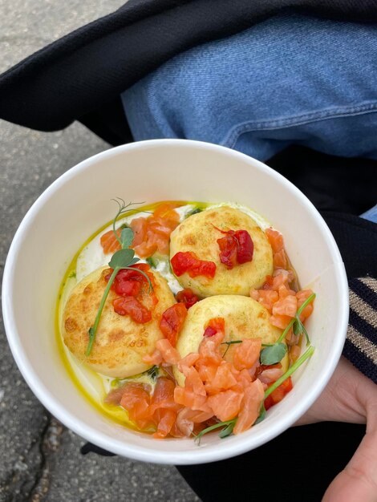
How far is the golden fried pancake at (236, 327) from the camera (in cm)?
23.6
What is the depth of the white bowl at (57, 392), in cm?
24.8
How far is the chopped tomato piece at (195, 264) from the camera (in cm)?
24.8
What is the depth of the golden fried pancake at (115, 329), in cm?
23.7
